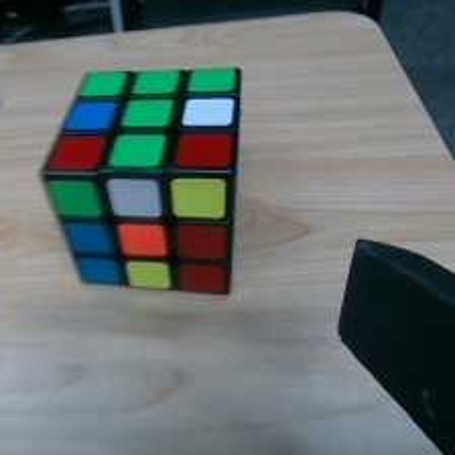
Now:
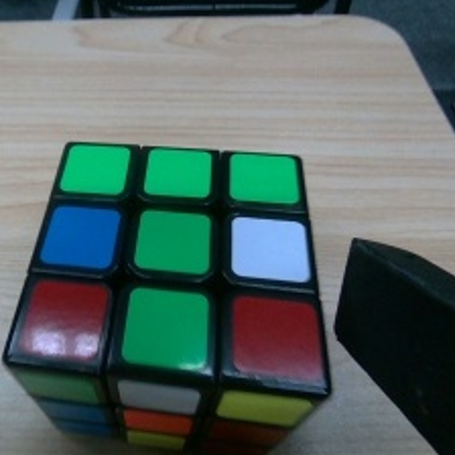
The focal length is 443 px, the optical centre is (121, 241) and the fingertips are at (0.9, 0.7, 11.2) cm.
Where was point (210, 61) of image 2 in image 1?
[212, 53]
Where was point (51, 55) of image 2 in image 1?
[88, 59]
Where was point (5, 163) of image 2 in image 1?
[50, 130]
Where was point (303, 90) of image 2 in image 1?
[287, 66]
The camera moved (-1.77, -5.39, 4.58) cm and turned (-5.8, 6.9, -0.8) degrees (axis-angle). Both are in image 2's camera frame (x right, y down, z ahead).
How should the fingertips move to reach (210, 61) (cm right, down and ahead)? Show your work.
In image 1: (212, 53)
Lens distortion: small
Without the rotation = (212, 53) rotated by (5.8, -6.9, 0.8) degrees = (164, 3)
Parallax in y = 3 − 61 = -58 px
Pixels from centre = 3 − 241 = -238 px
Depth = (focal length × move down − pixels from centre × move ahead) ÷ parallax = (443 × (-5.39) − (-238) × 4.58) ÷ (-58) = (-2387.77 − (-1090.04)) ÷ (-58) = -1297.73 ÷ (-58) = 22.4 cm
Right of the camera = (x − centre x) × depth ÷ focal length = (210 − 121) × 22.4 ÷ 443 = 4.5 cm
Down from the camera = (y − centre y) × depth ÷ focal length = (61 − 241) × 22.4 ÷ 443 = -9.1 cm
Offset = (right, down, depth) − fingertips = (4.5, -9.1, 22.4) − (0.9, 0.7, 11.2) = (3.6, -9.8, 11.2) cm
Between the fingers? no
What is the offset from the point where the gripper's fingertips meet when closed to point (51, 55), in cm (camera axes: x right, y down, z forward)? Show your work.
In image 1: (88, 59)
Lens distortion: small
Without the rotation = (88, 59) rotated by (5.8, -6.9, 0.8) degrees = (34, 0)
Parallax in y = 0 − 55 = -55 px
Pixels from centre = 0 − 241 = -241 px
Depth = (focal length × move down − pixels from centre × move ahead) ÷ parallax = (443 × (-5.39) − (-241) × 4.58) ÷ (-55) = (-2387.77 − (-1103.78)) ÷ (-55) = -1283.99 ÷ (-55) = 23.3 cm
Right of the camera = (x − centre x) × depth ÷ focal length = (51 − 121) × 23.3 ÷ 443 = -3.7 cm
Down from the camera = (y − centre y) × depth ÷ focal length = (55 − 241) × 23.3 ÷ 443 = -9.8 cm
Offset = (right, down, depth) − fingertips = (-3.7, -9.8, 23.3) − (0.9, 0.7, 11.2) = (-4.6, -10.5, 12.1) cm
Between the fingers? no
